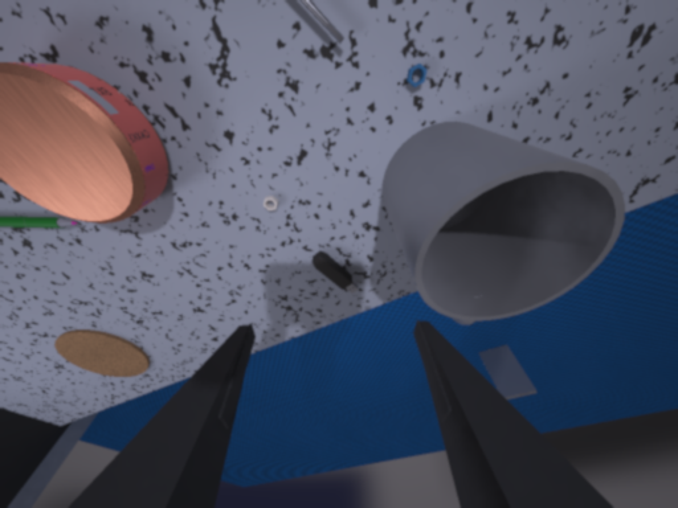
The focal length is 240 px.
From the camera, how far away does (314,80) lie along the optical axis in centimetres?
14.4

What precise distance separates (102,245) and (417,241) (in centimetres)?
26.0

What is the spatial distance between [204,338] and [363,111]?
29.3 centimetres

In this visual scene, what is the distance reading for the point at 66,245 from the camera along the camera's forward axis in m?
0.209

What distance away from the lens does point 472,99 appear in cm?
15.1

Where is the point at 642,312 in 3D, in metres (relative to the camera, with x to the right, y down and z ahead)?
(2.183, 0.423, 1.741)

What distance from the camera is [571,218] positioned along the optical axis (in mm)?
118

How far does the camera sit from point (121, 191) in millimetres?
145

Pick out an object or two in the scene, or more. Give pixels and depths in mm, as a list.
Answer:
- can (77, 143): 130 mm
- plug (334, 271): 215 mm
- mug (499, 228): 165 mm
- coaster (102, 353): 298 mm
- nut (270, 207): 188 mm

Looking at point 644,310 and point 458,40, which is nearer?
point 458,40

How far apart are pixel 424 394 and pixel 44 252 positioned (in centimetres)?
287.0

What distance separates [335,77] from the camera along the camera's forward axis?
143 millimetres

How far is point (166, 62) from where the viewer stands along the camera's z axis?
0.138 m

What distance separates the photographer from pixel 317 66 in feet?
0.459

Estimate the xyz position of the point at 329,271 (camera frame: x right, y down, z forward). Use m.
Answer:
(-0.009, 0.016, 0.215)

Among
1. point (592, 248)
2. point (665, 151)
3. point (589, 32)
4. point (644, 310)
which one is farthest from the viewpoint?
point (644, 310)

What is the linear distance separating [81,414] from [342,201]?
0.578 m

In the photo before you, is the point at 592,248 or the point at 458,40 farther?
the point at 458,40
